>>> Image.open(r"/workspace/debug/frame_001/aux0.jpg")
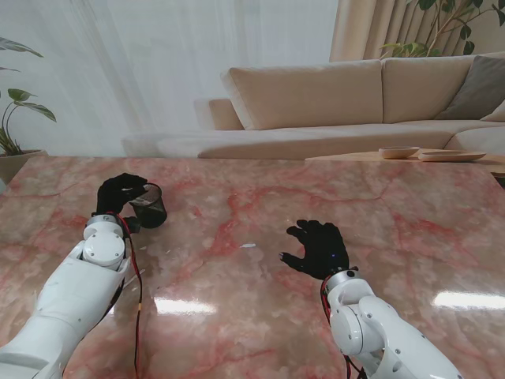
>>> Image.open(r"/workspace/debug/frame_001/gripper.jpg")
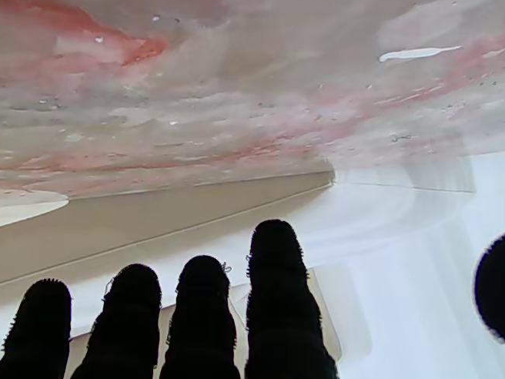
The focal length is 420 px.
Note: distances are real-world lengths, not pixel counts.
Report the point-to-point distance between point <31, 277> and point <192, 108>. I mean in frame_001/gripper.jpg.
32.6 cm.
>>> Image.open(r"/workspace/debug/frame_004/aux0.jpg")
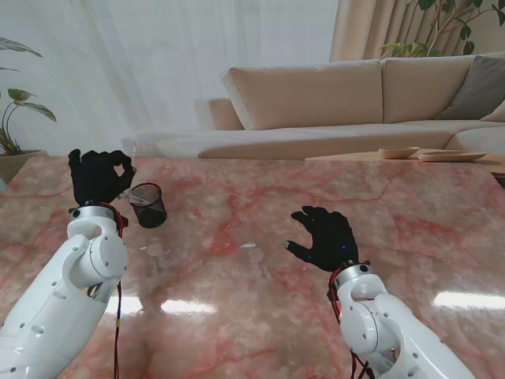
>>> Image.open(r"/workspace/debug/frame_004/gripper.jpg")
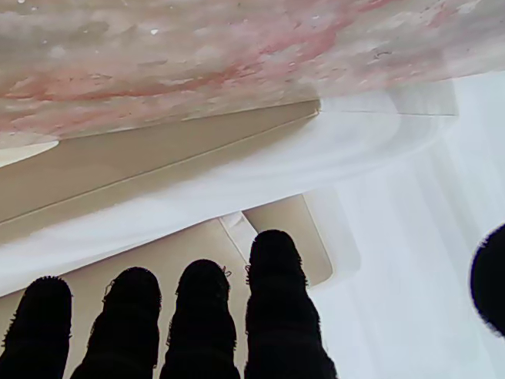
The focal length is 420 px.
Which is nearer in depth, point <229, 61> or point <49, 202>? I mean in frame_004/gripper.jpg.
Point <229, 61>.
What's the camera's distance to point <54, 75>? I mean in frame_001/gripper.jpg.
17.3 cm.
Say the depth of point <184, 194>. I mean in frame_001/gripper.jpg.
53.7 cm.
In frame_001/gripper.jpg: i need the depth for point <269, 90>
23.8 cm.
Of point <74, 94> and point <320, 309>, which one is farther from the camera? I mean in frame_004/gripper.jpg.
Point <320, 309>.
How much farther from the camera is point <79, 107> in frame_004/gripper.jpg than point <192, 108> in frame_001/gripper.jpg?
14.4 cm.
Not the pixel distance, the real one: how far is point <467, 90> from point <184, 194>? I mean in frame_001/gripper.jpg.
33.5 cm.
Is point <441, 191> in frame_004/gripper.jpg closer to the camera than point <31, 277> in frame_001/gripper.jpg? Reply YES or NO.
NO.
